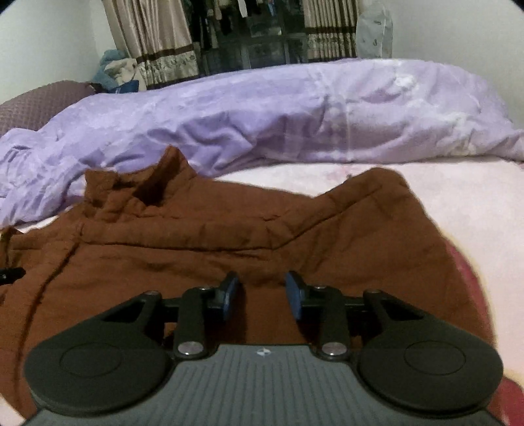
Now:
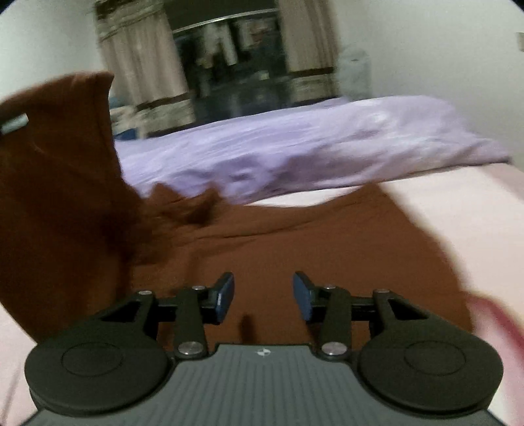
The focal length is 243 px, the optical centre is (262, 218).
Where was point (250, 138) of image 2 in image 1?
[239, 91]
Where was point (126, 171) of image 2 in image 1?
[100, 131]
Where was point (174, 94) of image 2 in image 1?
[178, 46]
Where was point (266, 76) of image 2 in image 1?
[279, 31]
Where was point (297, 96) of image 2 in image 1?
[311, 53]
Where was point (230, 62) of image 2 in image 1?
[243, 14]
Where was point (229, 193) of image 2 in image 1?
[199, 161]
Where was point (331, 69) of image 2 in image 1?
[350, 28]
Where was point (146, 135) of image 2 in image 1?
[145, 88]
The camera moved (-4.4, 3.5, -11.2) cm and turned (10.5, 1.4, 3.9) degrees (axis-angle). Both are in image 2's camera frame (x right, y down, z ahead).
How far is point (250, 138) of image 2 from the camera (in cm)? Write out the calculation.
Same point in image 1: (239, 91)
Lens distortion: too large to triangulate
Estimated depth ~ 61.5 cm
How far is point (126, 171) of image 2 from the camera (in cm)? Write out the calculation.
Same point in image 1: (100, 131)
Lens distortion: too large to triangulate
Estimated depth ~ 67.1 cm
